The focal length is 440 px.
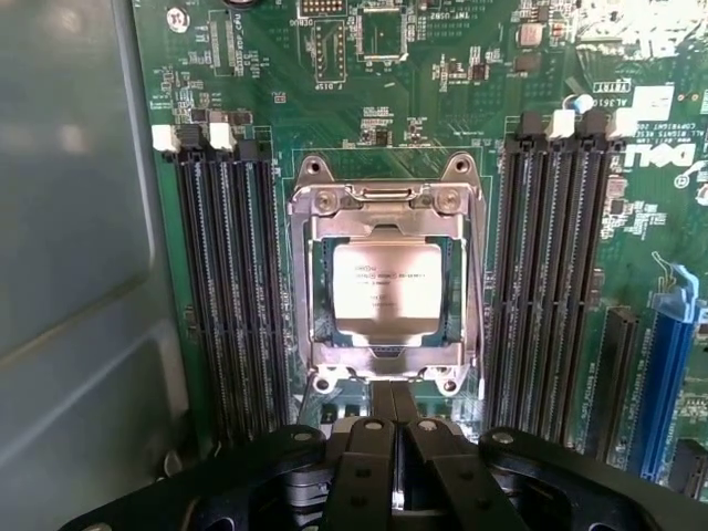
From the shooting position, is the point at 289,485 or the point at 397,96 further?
the point at 397,96

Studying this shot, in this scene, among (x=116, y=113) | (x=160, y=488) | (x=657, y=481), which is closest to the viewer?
(x=160, y=488)

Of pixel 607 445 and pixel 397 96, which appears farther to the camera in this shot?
pixel 607 445

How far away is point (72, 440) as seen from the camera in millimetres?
131

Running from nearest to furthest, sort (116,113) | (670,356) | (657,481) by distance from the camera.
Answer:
(116,113)
(670,356)
(657,481)

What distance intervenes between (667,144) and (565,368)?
9.4 cm

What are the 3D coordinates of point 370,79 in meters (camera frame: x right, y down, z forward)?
(0.006, -0.069, 0.156)

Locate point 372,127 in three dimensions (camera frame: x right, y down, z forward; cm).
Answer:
(0.7, -5.3, 16.1)

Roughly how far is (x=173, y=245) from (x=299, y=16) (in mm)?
99

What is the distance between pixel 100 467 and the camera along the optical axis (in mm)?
147

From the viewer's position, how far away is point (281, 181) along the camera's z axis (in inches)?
6.65

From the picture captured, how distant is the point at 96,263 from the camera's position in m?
0.140

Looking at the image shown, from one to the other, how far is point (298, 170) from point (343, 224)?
0.027 metres

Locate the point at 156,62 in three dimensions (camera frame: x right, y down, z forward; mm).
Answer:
(-72, -76, 158)

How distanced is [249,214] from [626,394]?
0.179 m

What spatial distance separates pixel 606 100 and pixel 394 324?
0.113 meters

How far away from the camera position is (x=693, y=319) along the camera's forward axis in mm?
161

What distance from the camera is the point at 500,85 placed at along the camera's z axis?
0.505ft

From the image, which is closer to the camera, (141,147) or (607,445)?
(141,147)

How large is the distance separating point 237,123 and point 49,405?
0.361ft

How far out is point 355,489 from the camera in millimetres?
79

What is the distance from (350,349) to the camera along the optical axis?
7.13 inches

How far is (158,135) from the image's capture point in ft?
0.485
